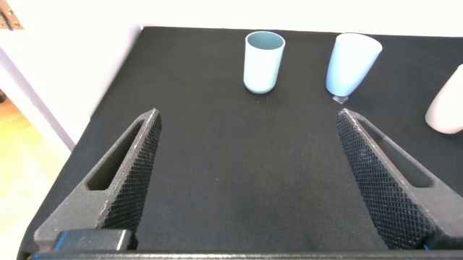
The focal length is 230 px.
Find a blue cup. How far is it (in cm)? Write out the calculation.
Pixel: (353, 64)
Edge pixels: (331, 54), (366, 74)
Size in pixels = sqrt((366 - 331)^2 + (74 - 54)^2) = 40 px
True size: about 7.3 cm
Distance = focal length * true size / size in pixels = 230 * 7.3 / 40 = 42.0 cm
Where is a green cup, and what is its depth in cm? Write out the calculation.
Pixel: (263, 61)
Edge pixels: (262, 93), (266, 31)
Size in pixels = sqrt((266 - 262)^2 + (93 - 31)^2) = 62 px
True size: about 11.7 cm
Distance = focal length * true size / size in pixels = 230 * 11.7 / 62 = 43.4 cm
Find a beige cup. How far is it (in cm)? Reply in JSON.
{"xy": [447, 108], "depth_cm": 38.4}
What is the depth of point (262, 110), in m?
0.444
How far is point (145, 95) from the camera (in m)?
0.474
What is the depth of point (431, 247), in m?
0.065
